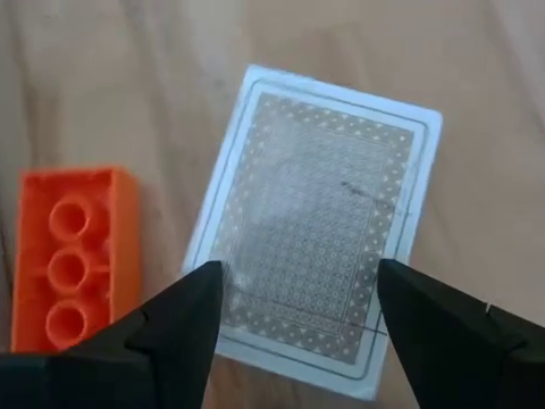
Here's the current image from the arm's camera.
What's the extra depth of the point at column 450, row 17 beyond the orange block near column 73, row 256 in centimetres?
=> I'd say 3.0 cm.
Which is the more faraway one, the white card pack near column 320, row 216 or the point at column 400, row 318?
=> Probably the white card pack near column 320, row 216.
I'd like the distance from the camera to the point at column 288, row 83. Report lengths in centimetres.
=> 12.0 cm or so.
